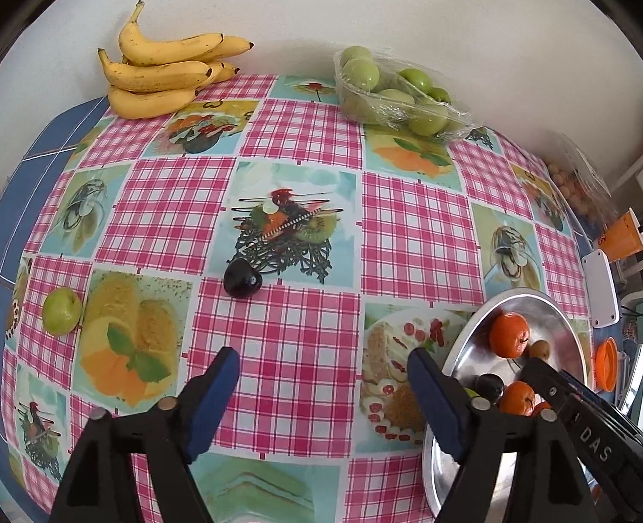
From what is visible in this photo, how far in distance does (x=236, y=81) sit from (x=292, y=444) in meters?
0.442

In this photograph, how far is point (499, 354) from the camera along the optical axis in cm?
17.5

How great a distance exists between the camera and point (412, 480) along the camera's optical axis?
0.459ft

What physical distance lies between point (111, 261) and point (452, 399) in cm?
26.3

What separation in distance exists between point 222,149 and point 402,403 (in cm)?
28.5

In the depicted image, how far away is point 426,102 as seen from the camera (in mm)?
250

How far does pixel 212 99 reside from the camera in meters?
0.286

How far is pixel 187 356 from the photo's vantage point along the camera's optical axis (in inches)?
6.40

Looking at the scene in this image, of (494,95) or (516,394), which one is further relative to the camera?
(494,95)

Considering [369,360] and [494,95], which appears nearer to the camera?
[369,360]

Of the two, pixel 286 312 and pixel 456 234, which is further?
pixel 456 234

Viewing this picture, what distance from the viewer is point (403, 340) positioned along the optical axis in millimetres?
187

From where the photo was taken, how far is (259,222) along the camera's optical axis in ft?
0.700

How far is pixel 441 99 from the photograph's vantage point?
29.3 cm

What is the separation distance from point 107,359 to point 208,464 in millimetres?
116

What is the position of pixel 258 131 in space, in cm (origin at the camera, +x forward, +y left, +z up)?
(25.7, 6.9, 14.3)

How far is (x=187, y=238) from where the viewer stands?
0.199 m

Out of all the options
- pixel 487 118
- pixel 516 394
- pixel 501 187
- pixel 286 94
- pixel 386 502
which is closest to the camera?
pixel 386 502

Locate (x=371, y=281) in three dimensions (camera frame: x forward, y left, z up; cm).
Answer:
(20.3, -3.9, -1.6)

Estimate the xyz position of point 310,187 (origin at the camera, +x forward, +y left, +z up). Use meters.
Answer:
(0.233, 0.010, 0.068)

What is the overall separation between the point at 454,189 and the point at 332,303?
190 mm

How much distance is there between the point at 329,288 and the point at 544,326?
0.231 m

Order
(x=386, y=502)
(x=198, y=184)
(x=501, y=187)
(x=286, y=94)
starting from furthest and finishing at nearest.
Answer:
(x=286, y=94)
(x=501, y=187)
(x=198, y=184)
(x=386, y=502)
